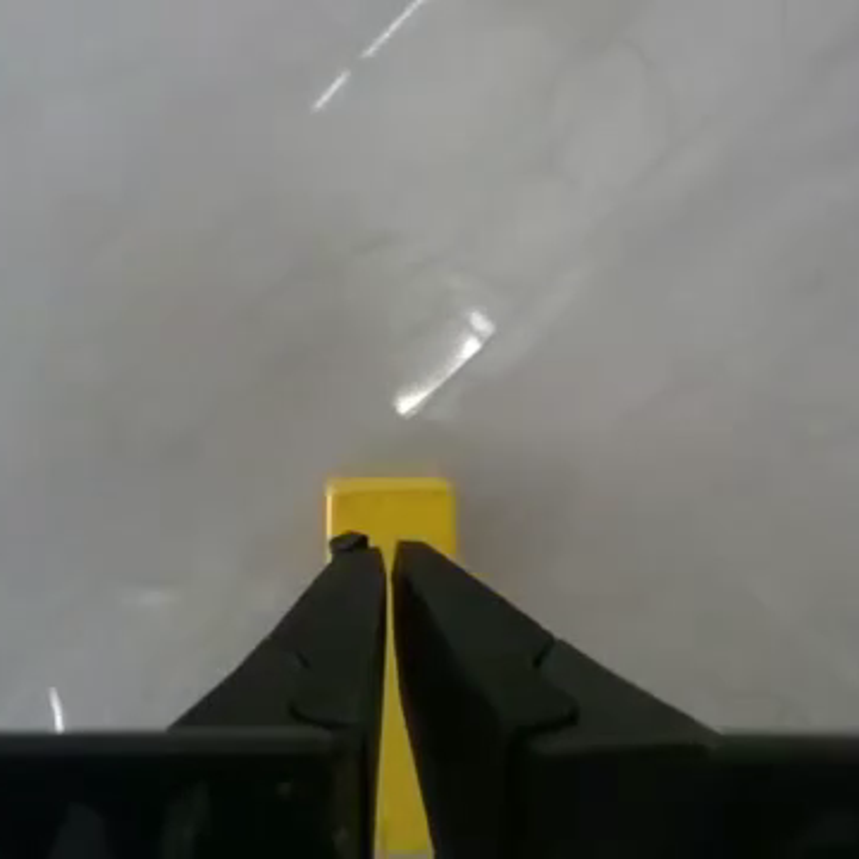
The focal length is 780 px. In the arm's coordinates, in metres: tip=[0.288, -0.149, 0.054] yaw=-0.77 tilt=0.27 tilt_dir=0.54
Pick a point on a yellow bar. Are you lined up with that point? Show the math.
Yellow bar: at (394, 509)
Going straight down, the gripper lands at: (353, 509)
Gap right in the image ≈ 0.008 m
Gap up in the image ≈ 0.000 m
Image right, in the arm's axes = (cos(yaw), sin(yaw)) = (cos(-0.77), sin(-0.77)) = (0.718, -0.696)
Image up, in the arm's axes = (-sin(yaw), cos(yaw)) = (0.696, 0.718)
Move = gap right × image right + gap up × image up = 0.008 × (0.718, -0.696) + 0.000 × (0.696, 0.718) = (0.006, -0.006) m
Target = tip + move = (0.288, -0.149) + (0.006, -0.006) = (0.294, -0.155) m
Length of the move = √(0.006² + (-0.006)²) = 0.008 m
Lined up (within 0.02 m)? 0.008 < 0.02, so yes
